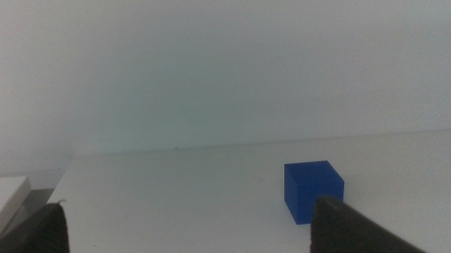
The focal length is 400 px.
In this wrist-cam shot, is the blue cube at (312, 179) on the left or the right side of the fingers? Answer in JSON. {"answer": "right"}
